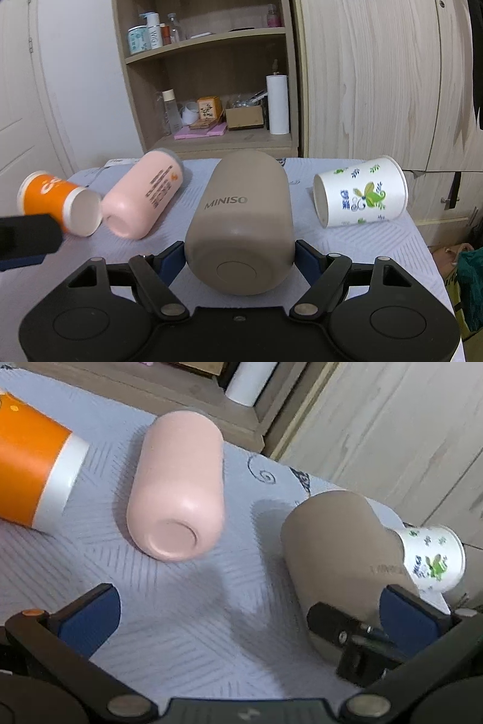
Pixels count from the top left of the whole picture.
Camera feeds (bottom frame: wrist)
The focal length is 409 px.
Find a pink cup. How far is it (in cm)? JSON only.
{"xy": [177, 489], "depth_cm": 22.9}
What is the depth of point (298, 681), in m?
0.227
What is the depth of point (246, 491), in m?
0.367
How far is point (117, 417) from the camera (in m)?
0.354
